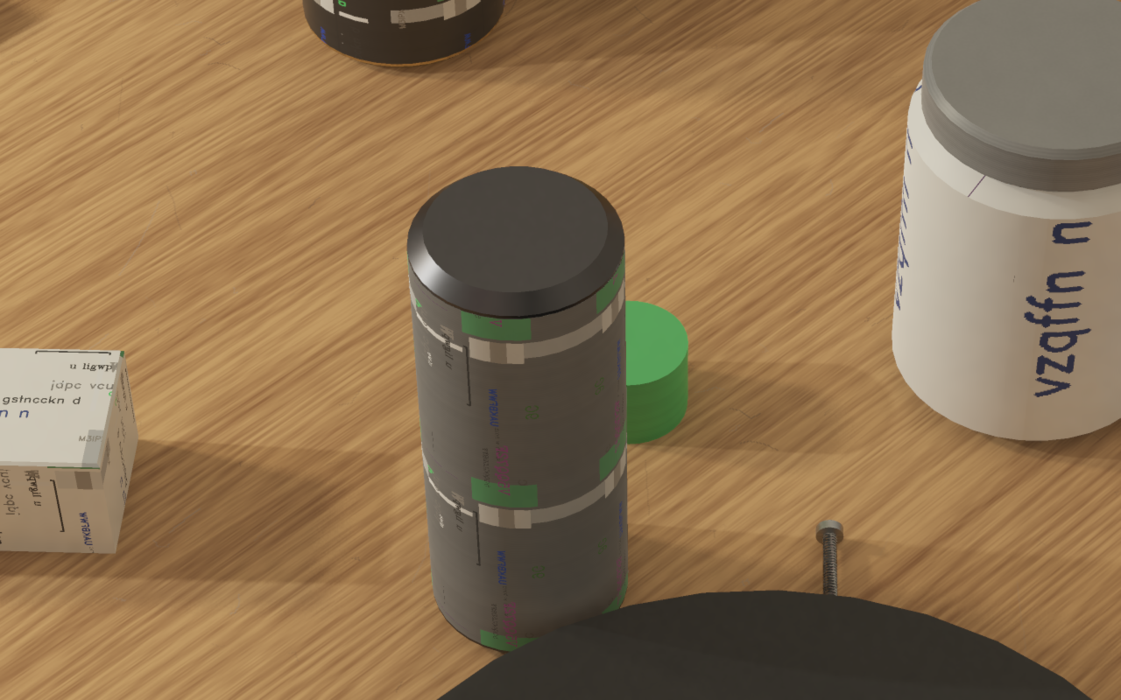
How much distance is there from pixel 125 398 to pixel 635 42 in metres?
0.232

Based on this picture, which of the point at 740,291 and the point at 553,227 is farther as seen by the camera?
the point at 740,291

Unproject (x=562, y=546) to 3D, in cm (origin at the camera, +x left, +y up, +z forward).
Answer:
(-0.1, -5.0, 82.0)

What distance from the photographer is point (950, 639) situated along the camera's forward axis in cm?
83.0

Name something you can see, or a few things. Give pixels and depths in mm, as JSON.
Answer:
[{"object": "bolt", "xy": [829, 541], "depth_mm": 873}]

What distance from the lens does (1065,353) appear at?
2.863 feet

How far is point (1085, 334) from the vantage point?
86.9 centimetres

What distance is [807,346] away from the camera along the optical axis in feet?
3.064

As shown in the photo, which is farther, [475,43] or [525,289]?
[475,43]

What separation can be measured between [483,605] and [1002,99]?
19.0cm

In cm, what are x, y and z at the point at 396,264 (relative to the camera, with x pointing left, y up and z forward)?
(4.9, 2.6, 96.2)

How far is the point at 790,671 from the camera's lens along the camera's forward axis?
83.1 cm

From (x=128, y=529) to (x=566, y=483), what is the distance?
0.149 m

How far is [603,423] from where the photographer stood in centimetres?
80.0

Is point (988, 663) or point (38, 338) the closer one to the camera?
point (988, 663)

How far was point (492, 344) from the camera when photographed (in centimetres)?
76.7

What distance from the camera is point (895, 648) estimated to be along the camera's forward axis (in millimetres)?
831

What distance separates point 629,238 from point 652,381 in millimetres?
88
